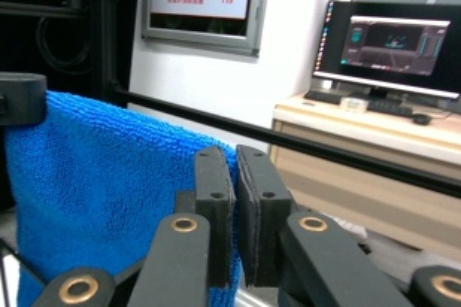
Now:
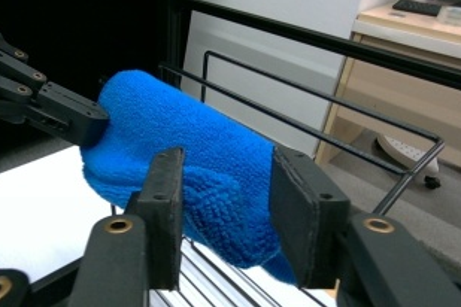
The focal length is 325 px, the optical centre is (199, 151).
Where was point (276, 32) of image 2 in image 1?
[206, 122]
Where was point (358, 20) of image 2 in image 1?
[277, 109]
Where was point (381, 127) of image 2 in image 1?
[311, 202]
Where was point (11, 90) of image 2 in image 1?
moved
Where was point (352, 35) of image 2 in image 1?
[274, 122]
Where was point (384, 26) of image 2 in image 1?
[299, 114]
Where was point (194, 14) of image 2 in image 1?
[130, 106]
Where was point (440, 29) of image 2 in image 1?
[342, 116]
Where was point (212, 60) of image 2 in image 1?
hidden
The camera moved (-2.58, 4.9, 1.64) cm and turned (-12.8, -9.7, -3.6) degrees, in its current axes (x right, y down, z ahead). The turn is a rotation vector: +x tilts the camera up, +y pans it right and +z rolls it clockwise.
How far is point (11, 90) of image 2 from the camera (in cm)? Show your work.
Match in image 1: it moved, so can't triangulate
Depth: about 16.8 cm
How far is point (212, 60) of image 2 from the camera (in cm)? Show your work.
Match in image 1: hidden, so can't triangulate
Depth: about 176.7 cm
